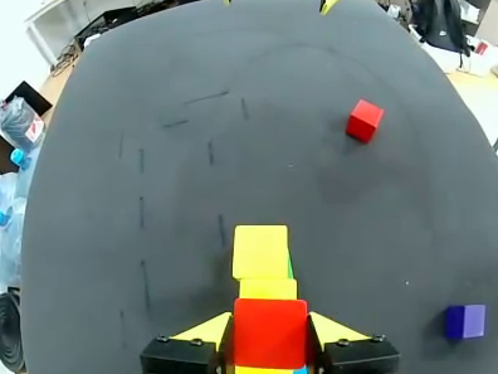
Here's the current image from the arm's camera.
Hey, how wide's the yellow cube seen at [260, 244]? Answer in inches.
1.2in.

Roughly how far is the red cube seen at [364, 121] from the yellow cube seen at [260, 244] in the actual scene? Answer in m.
0.187m.

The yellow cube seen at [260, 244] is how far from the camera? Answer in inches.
5.8in.

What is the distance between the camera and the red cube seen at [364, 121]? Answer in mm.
252mm.

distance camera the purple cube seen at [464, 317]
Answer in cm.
17.5cm.

